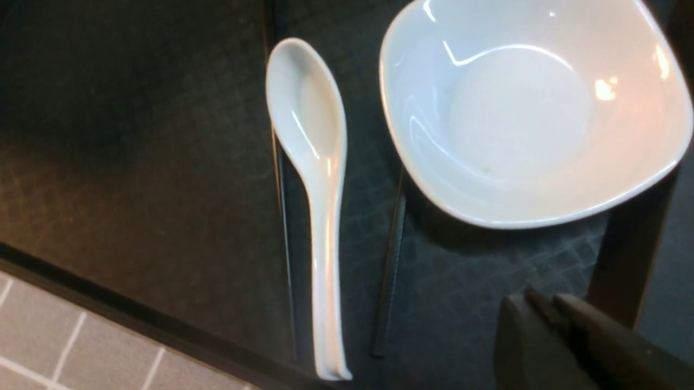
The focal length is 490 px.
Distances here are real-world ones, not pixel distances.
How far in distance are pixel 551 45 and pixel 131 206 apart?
235 millimetres

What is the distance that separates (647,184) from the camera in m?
0.203

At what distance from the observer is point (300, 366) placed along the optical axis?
0.236 m

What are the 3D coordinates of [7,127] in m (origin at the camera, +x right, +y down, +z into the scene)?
(-0.206, -0.045, 0.291)

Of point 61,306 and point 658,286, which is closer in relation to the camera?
point 658,286

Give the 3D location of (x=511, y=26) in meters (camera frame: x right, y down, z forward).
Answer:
(0.077, -0.089, 0.248)

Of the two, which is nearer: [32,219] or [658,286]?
[658,286]

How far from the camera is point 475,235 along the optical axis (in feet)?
0.789

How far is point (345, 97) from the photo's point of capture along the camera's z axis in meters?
0.266

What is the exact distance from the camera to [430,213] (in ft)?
0.807

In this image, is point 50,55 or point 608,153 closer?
point 608,153

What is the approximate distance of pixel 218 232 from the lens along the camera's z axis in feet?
0.848

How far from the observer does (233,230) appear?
0.846 feet

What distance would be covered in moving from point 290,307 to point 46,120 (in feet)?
0.604

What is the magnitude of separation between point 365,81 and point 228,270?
0.124 m

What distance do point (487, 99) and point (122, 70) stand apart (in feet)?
0.682

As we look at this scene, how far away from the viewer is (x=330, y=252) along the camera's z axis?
0.784 feet

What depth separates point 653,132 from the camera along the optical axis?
0.211 m

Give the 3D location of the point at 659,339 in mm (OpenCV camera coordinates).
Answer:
(119, 53, 194)

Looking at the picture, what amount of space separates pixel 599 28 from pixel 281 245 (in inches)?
7.28

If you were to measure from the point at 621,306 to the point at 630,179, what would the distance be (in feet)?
0.176
